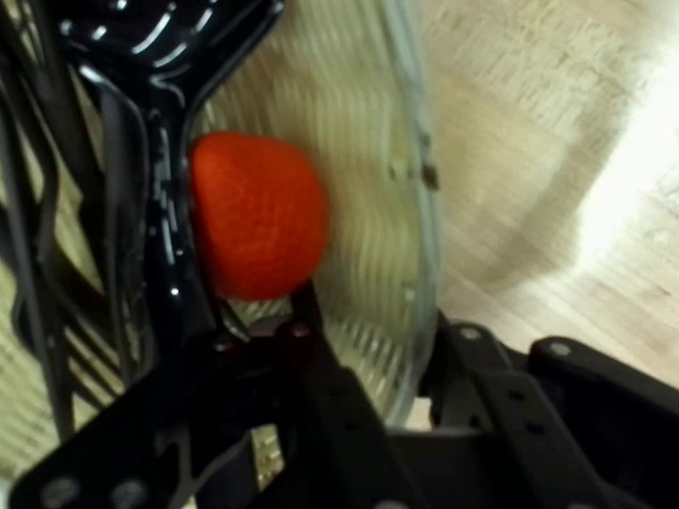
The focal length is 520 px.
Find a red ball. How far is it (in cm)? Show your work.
Location: (260, 215)
Endpoints: (253, 136), (271, 299)
Apparent size = sqrt((271 - 253)**2 + (299 - 136)**2) = 164 px
True size ~ 4.6 cm
Depth = focal length * true size / apparent size = 520 * 4.6 / 164 = 14.6 cm
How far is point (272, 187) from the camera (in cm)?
13.6
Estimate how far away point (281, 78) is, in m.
0.16
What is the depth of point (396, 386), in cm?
14.4
